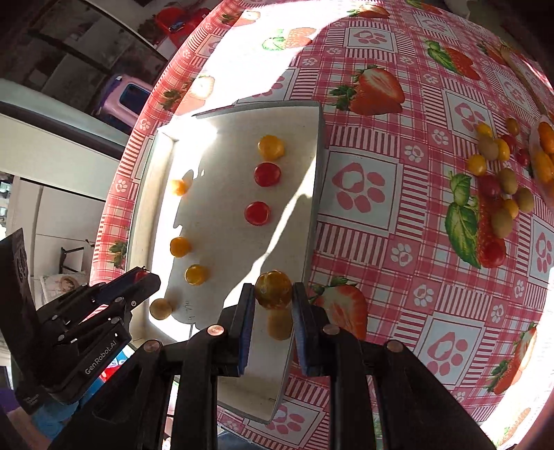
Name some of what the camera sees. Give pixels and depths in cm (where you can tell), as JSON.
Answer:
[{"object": "yellow-orange tomato", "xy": [273, 290], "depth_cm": 11.2}, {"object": "strawberry-print tablecloth", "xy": [381, 242], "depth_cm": 15.8}, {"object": "plate", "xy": [534, 138]}]

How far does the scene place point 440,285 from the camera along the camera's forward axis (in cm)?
13.4

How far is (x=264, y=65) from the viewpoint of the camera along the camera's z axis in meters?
0.227

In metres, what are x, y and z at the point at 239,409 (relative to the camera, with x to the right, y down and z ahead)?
(-0.030, 0.163, 0.150)

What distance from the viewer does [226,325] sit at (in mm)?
80

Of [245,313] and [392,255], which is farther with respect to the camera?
[392,255]

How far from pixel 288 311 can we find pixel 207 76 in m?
0.351

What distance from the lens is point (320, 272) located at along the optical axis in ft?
0.570

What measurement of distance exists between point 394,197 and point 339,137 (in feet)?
0.251

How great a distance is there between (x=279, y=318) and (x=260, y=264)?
5.2cm

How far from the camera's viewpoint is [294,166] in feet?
0.619

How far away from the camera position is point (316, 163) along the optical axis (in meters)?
0.152

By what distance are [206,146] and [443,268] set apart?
0.275 metres

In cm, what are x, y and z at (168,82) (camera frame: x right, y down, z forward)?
(-16.0, -23.8, 23.8)

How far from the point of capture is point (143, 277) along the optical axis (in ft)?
0.558

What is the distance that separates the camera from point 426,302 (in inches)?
5.38

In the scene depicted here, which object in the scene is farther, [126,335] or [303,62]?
[303,62]
